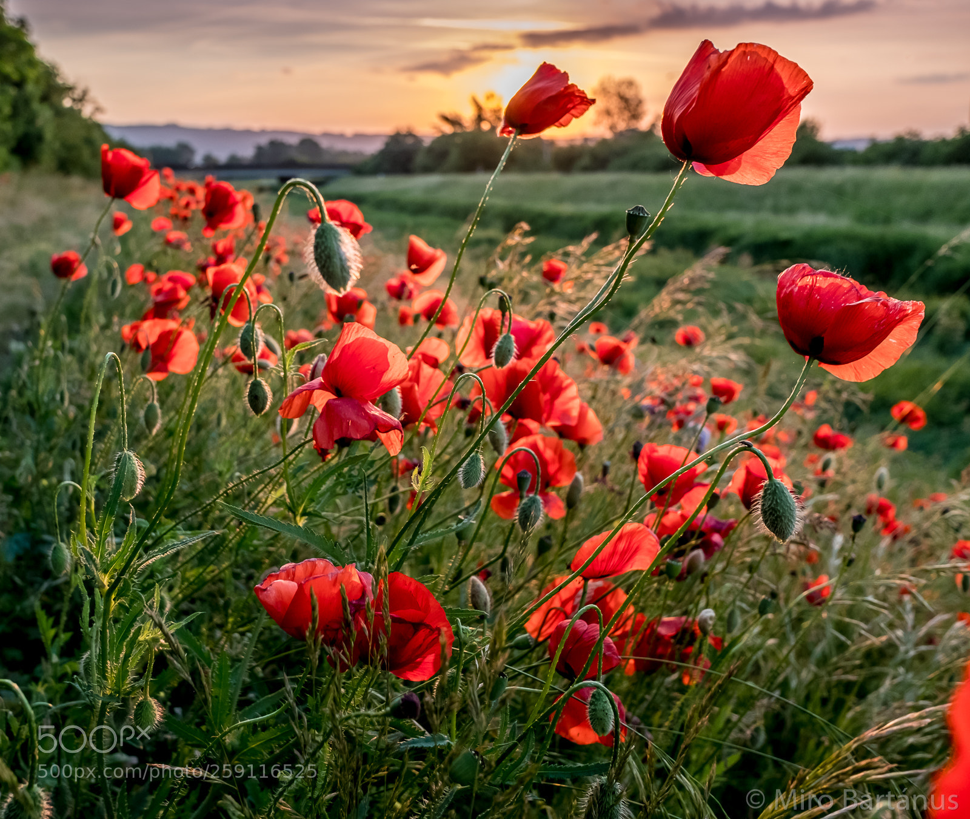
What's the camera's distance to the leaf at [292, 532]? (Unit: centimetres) Around 27.6 cm.
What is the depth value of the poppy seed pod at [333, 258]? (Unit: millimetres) I'd estimate 277 mm.
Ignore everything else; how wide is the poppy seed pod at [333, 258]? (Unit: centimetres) Close to 1.6 cm.
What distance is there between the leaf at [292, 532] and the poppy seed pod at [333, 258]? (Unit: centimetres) Approximately 7.7 cm.
